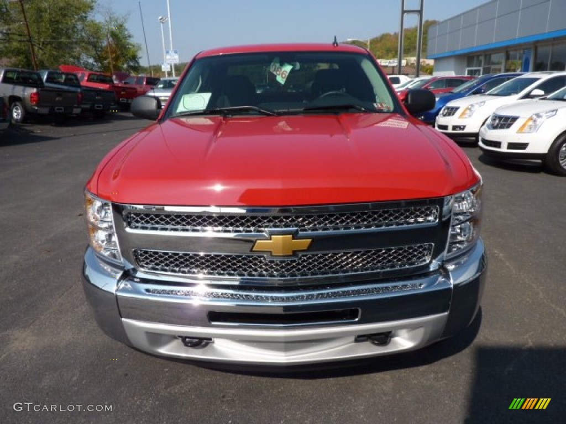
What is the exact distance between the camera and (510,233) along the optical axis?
463cm

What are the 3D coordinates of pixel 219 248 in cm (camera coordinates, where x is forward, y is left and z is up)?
(192, 28, -16)

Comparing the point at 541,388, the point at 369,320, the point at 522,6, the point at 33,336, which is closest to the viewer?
the point at 369,320

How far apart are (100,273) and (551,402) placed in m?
2.32

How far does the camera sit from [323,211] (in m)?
1.86

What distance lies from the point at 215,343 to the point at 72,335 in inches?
53.9

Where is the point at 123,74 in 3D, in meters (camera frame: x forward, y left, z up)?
(28.05, 10.13, 8.76)

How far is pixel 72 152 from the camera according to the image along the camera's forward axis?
1073 centimetres

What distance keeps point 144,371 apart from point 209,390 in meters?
0.43

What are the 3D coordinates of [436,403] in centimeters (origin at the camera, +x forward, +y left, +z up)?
(224, -78, -97)

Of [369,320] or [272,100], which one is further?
[272,100]

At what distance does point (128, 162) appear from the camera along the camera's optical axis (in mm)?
2184

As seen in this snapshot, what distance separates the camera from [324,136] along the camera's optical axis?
2.38m

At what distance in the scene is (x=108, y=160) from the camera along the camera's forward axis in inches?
92.6

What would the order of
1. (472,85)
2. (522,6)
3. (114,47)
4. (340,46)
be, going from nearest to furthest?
(340,46)
(472,85)
(522,6)
(114,47)

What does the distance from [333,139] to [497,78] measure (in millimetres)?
11779

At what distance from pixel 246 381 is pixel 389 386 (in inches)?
30.4

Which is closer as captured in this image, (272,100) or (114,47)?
(272,100)

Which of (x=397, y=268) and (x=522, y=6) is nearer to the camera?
(x=397, y=268)

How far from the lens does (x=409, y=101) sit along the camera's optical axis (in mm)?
3533

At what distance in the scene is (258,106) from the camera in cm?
317

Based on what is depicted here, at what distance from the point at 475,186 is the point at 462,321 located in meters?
0.65

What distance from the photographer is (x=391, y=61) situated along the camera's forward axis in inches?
2160
